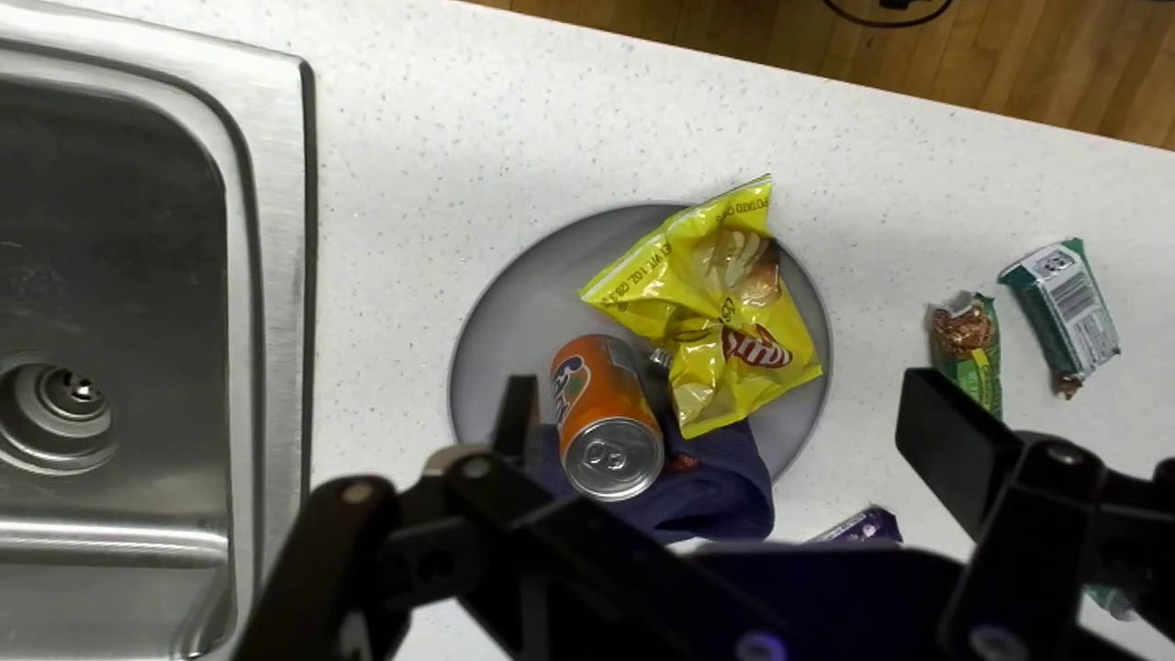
Q: i wonder if the orange can at x=609, y=430 is wider than 7 centimetres
(Y/N)
A: N
Q: How far away does the yellow chip bag at x=695, y=290 sit from the point where this was shot?
A: roughly 38.9 centimetres
Q: I'm trying to figure out if the gray plate at x=528, y=315 or the orange can at x=609, y=430 is closer to the camera. Which?
A: the orange can
Q: Depth of the navy cloth at x=708, y=498 from the viewer?
A: roughly 40.4 centimetres
